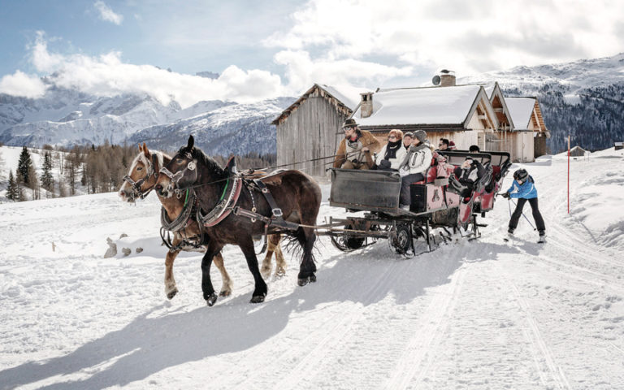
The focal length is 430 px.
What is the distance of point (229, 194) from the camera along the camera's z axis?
5578 mm

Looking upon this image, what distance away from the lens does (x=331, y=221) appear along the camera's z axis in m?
8.17

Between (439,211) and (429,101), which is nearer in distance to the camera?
(439,211)

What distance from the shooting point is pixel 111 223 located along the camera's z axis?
17.8 m

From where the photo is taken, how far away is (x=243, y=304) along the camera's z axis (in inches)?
221

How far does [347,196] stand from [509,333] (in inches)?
149

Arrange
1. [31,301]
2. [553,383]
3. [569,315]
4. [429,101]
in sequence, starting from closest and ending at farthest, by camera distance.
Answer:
[553,383] → [569,315] → [31,301] → [429,101]

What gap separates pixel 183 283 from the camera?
6.70m

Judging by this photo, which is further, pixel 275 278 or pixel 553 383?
pixel 275 278

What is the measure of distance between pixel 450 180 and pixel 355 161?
197 cm

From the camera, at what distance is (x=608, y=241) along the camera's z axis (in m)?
8.27

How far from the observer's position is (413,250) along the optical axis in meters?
7.76

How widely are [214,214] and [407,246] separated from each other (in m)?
3.73

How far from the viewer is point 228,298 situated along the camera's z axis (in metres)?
5.93

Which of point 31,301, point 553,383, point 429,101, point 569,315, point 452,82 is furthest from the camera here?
point 452,82

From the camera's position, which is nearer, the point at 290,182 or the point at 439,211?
the point at 290,182

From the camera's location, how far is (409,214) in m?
7.43

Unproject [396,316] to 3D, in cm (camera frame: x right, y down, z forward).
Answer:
(95, 137, 490)

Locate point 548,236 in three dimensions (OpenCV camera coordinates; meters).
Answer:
(4.94, 0.87, 9.07)

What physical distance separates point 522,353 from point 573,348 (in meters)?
0.49

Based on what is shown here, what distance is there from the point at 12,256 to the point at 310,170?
16.5 meters

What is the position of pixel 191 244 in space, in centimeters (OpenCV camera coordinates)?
(-169, 70, 608)

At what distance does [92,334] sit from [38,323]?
0.88 metres
